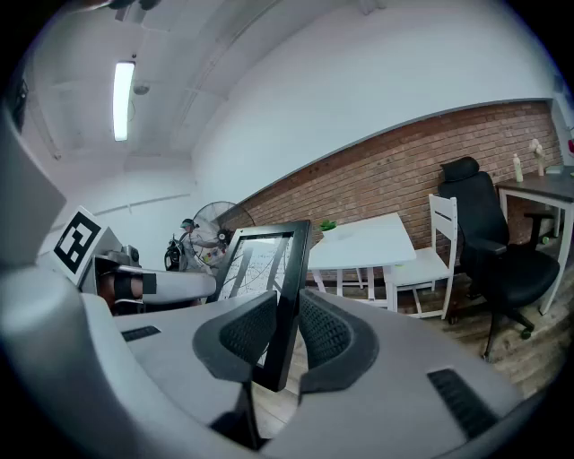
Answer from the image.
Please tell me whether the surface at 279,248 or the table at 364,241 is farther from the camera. The table at 364,241, by depth.
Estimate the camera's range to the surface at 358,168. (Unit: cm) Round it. Somewhere near 111 cm.
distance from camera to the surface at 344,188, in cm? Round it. Approximately 123 cm.
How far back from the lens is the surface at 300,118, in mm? I'd estimate 1132 mm.
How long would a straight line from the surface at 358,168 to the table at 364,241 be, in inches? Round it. About 30 in.
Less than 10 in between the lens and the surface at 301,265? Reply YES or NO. YES
